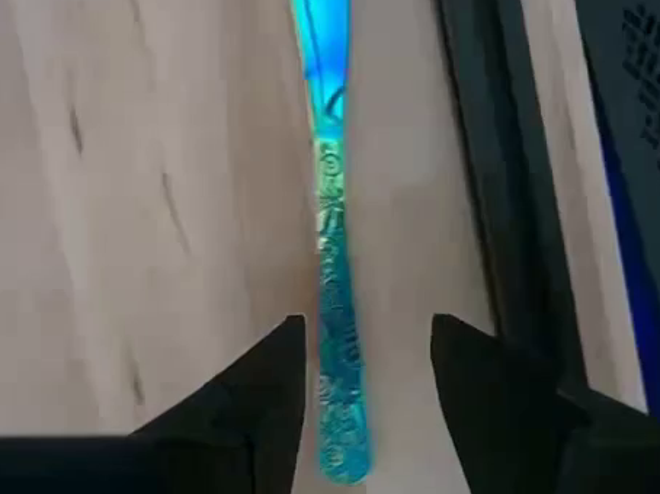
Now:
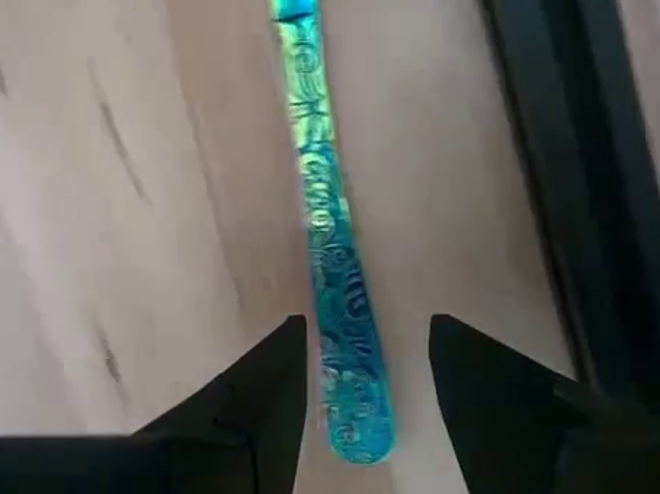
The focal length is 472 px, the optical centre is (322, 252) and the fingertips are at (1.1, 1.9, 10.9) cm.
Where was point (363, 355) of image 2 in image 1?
[352, 393]
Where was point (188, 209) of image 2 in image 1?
[220, 259]
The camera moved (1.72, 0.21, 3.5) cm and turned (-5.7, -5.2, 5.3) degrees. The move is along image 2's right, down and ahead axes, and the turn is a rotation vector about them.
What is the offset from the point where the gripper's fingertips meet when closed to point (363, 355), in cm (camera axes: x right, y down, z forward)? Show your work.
Match in image 1: (352, 393)
Lens distortion: small
Corrected for the turn = (352, 393) rotated by (5.7, 5.2, -5.3) degrees = (405, 339)
Shift in x = 405 - 363 = 42 px
Pixels from centre = 405 - 322 = 83 px
Depth = (focal length · move right - pixels from centre · move ahead) / shift = (472 · 1.72 - 83 · 3.5) / 42 = (811.84 - 290.5) / 42 = 521.34 / 42 = 12.4 cm
Right of the camera = (x - centre x) · depth / focal length = (363 - 322) · 12.4 / 472 = 1.1 cm
Down from the camera = (y - centre y) · depth / focal length = (355 - 252) · 12.4 / 472 = 2.7 cm
Offset = (right, down, depth) - fingertips = (1.1, 2.7, 12.4) - (1.1, 1.9, 10.9) = (0.0, 0.8, 1.5) cm
Between the fingers? maybe
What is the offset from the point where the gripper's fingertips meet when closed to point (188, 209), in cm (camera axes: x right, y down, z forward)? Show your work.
Match in image 1: (220, 259)
Lens distortion: small
Corrected for the turn = (220, 259) rotated by (5.7, 5.2, -5.3) degrees = (263, 220)
Shift in x = 263 - 188 = 75 px
Pixels from centre = 263 - 322 = -59 px
Depth = (focal length · move right - pixels from centre · move ahead) / shift = (472 · 1.72 - (-59) · 3.5) / 75 = (811.84 - (-206.5)) / 75 = 1018.34 / 75 = 13.6 cm
Right of the camera = (x - centre x) · depth / focal length = (188 - 322) · 13.6 / 472 = -3.9 cm
Down from the camera = (y - centre y) · depth / focal length = (209 - 252) · 13.6 / 472 = -1.2 cm
Offset = (right, down, depth) - fingertips = (-3.9, -1.2, 13.6) - (1.1, 1.9, 10.9) = (-5.0, -3.1, 2.7) cm
Between the fingers? no
